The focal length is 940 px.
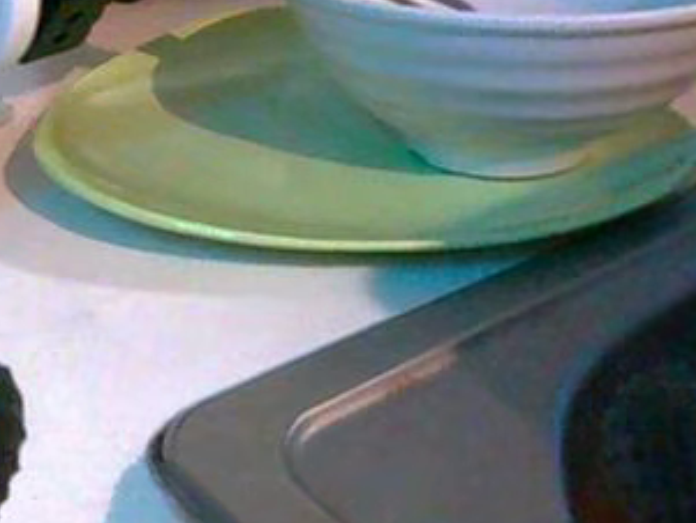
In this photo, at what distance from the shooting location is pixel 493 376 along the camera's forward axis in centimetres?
22.6

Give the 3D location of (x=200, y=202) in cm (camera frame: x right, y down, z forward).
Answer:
(-4.7, -1.8, 28.8)

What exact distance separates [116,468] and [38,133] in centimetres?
15.1

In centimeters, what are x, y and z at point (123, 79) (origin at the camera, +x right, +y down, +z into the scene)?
(-9.2, -7.3, 37.2)

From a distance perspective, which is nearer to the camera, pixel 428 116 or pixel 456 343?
pixel 456 343

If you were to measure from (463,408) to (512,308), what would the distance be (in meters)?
0.045

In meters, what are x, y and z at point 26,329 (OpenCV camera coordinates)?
(-0.085, 0.018, 0.237)

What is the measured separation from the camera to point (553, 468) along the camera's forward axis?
0.662ft

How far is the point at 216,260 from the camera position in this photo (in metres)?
0.269

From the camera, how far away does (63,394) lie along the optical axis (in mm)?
214

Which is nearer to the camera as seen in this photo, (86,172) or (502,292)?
(502,292)

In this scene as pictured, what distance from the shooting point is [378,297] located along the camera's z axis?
10.08 inches

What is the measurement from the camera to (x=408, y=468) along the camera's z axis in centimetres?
19.6

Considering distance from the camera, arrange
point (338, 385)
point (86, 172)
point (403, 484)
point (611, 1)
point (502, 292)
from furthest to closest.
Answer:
point (611, 1) → point (86, 172) → point (502, 292) → point (338, 385) → point (403, 484)

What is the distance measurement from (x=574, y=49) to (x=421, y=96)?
5.0cm

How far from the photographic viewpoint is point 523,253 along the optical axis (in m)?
0.278

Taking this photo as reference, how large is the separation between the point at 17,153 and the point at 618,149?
0.695 ft

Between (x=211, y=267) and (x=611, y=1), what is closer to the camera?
(x=211, y=267)

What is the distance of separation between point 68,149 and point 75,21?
0.135 ft

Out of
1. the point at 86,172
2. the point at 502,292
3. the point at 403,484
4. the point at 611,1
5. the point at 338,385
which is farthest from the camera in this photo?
the point at 611,1

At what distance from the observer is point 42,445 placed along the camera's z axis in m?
0.199

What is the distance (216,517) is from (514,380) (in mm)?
83

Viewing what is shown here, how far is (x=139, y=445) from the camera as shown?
7.88 inches
